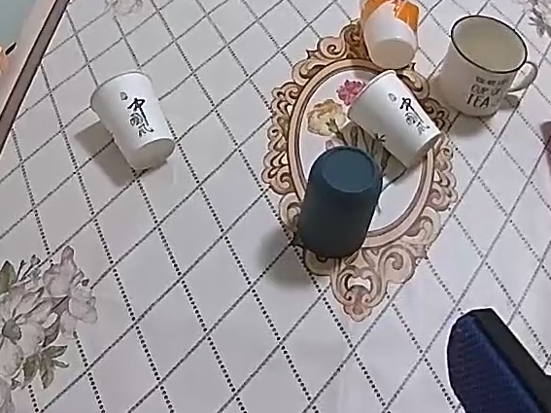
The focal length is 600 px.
[request] In an unmirrored copy of the camera image, which side of the dark blue cup at column 339, row 203 would the cream enamel mug appear on: right or left?
[reply] right
[request] If someone viewed this photo upside down, would the cream enamel mug look higher than the dark blue cup at column 339, row 203 to them?
[reply] no
[request] To move the view from the dark blue cup at column 339, row 203 over to the cream enamel mug, should the camera pan left or right?
[reply] right
[request] Which is safer from a crop that removes the bottom part of the photo, the dark blue cup at column 339, row 203 or the cream enamel mug?
[reply] the cream enamel mug
